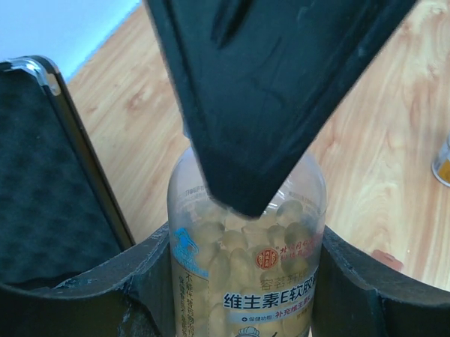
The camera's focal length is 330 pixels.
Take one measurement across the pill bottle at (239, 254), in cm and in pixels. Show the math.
True size ≈ 4.5 cm
Edge pixels: (172, 254), (319, 254)
Apparent size = 319 − 172 = 147 px
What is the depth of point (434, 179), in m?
0.362
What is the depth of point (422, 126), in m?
0.402
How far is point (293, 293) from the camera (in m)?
0.093
